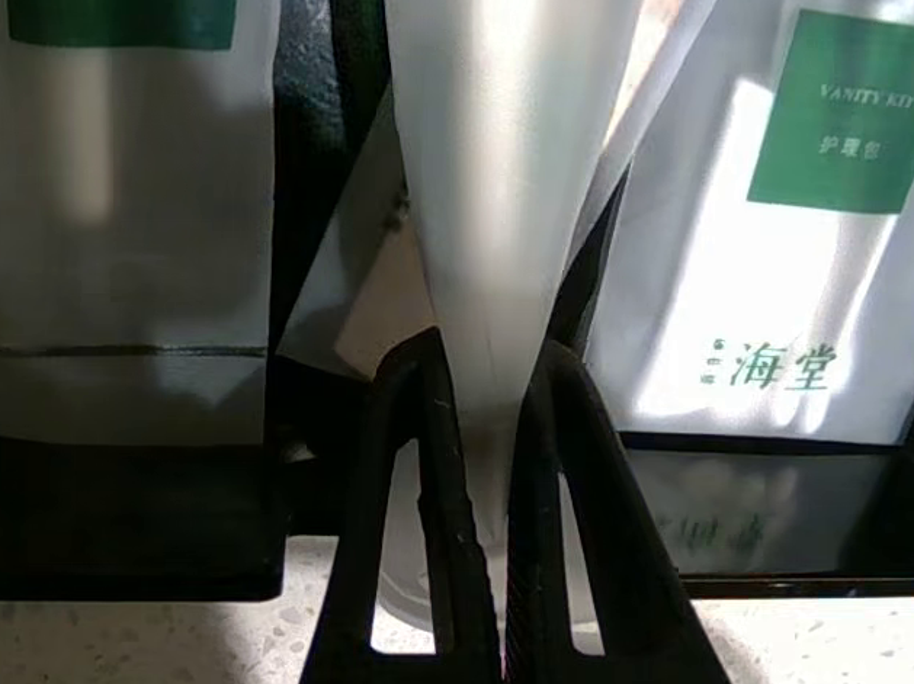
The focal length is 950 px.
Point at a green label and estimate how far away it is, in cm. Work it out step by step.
Position in the image: (862, 112)
Endpoints: (835, 210), (886, 22)
Span in pixels = sqrt((886 - 835)^2 + (210 - 22)^2) = 195 px
True span ≈ 2.8 cm
Distance from the camera = focal length * true span / span in pixels = 950 * 2.8 / 195 = 13.6 cm
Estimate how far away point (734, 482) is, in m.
0.16
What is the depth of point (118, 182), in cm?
13.0
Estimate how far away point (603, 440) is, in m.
0.11
